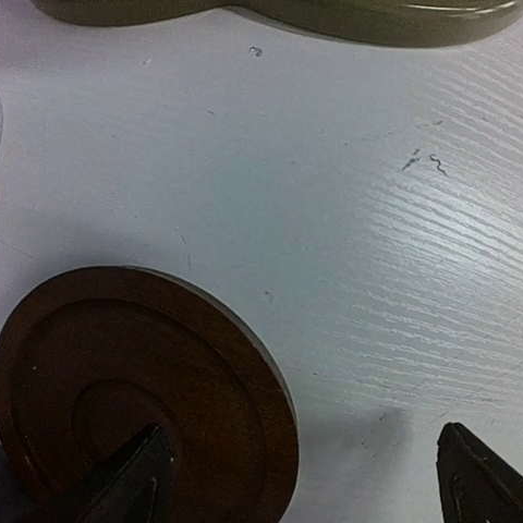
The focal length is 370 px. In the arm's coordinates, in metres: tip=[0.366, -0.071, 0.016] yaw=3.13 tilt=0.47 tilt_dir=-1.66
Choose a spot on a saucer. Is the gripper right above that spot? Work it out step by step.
Saucer: pixel (134, 381)
Going straight down, the gripper lands at: (305, 429)
Error right in the picture ≈ -0.051 m
Error up in the picture ≈ 0.015 m
Picture right, in the arm's axes = (cos(yaw), sin(yaw)) = (cos(3.13), sin(3.13)) = (-1.000, 0.012)
Picture up, in the arm's axes = (-sin(yaw), cos(yaw)) = (-0.012, -1.000)
Move = error right × picture right + error up × picture up = -0.051 × (-1.000, 0.012) + 0.015 × (-0.012, -1.000) = (0.051, -0.016) m
Goal = tip + move = (0.366, -0.071) + (0.051, -0.016) = (0.417, -0.087) m
Distance to move = √(0.051² + (-0.016)²) = 0.053 m
Lined up (within 0.02 m)? 0.053 ≥ 0.02, so no
